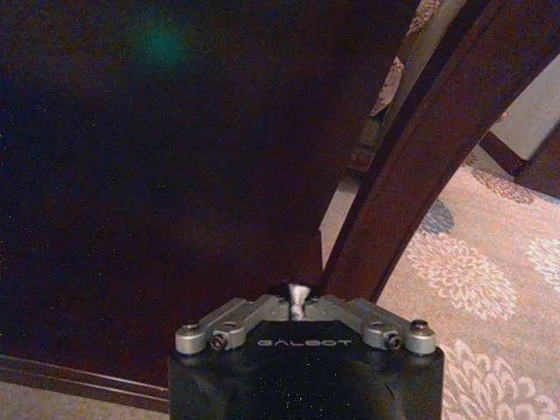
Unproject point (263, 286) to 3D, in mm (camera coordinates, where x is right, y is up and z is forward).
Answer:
(-24, -145, 665)

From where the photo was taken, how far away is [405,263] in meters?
0.943

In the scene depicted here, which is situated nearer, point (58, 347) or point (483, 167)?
point (58, 347)

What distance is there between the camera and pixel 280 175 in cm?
73.5

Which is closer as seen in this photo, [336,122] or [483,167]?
[336,122]

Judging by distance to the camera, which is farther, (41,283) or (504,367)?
(504,367)

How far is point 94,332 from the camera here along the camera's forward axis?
1.651ft

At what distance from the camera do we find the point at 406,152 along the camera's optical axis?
0.300 m

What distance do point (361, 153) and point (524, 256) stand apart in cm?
65.2

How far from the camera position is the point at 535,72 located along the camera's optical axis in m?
0.240

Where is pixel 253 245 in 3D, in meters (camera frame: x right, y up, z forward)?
(-0.050, -0.072, 0.740)

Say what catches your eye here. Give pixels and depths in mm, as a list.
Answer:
- dark curved leg [411,167]: 310 mm

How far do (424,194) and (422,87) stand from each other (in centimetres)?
10.2

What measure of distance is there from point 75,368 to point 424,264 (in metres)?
0.855

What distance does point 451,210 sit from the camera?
1256mm

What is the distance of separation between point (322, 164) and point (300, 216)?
0.137 m

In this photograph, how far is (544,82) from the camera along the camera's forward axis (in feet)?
5.647

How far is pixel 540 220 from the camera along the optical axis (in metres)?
1.403
